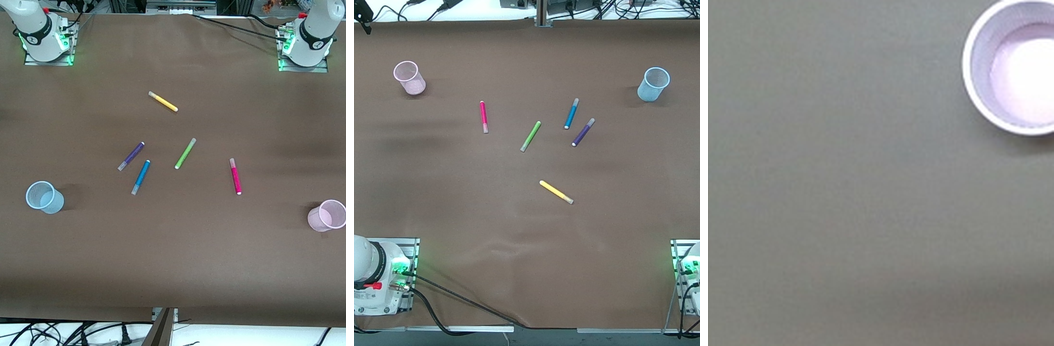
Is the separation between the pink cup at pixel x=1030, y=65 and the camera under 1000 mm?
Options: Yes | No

Yes

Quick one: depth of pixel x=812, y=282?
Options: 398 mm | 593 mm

593 mm

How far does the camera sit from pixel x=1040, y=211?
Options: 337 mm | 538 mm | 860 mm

538 mm

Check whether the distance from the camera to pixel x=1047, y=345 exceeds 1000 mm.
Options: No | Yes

No

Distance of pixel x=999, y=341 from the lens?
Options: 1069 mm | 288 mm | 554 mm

554 mm

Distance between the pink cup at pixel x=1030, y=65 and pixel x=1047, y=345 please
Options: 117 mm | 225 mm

225 mm

